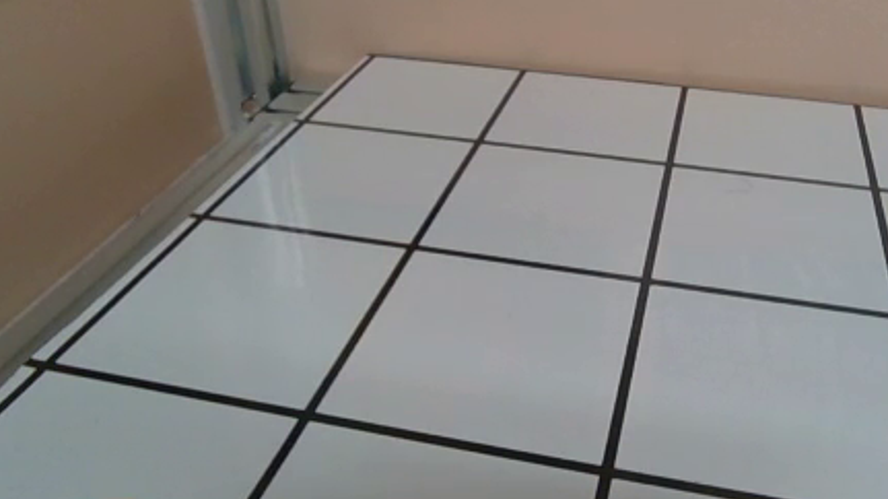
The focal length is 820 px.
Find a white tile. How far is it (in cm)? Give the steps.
Location: (514, 349)
Opposite edges: (370, 329), (619, 374)
Apparent size = sqrt((619 - 370)^2 + (374 - 329)^2) = 253 px
Actual size: about 9.4 cm
Depth = focal length * actual size / apparent size = 820 * 9.4 / 253 = 30.5 cm
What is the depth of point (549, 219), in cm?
36.8
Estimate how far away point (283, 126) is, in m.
0.451
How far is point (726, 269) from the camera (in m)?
0.339
